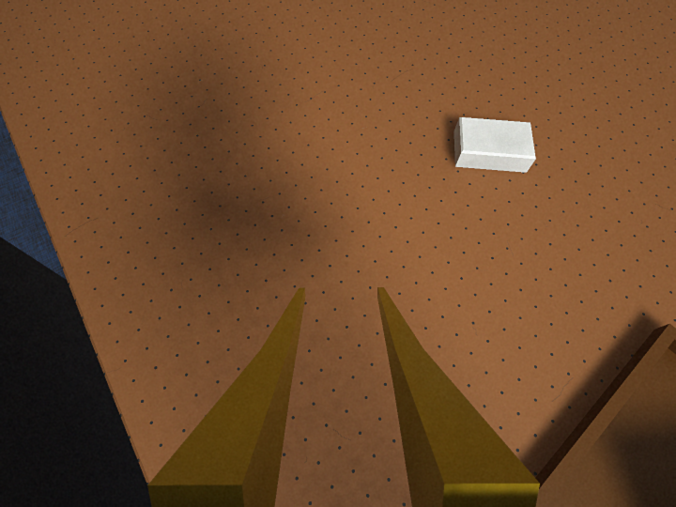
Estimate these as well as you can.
The side offset from the fingertips to the block works out to 4.1 inches to the right.
Your fingertips get to the spot at (481, 389) if you move the hand 3.0 inches to the right, 3.1 inches down and 1.9 inches forward.
Relative to the gripper, the spot at (365, 384) is on the right.
The spot at (422, 273) sits 4.5 inches from the gripper's fingertips.
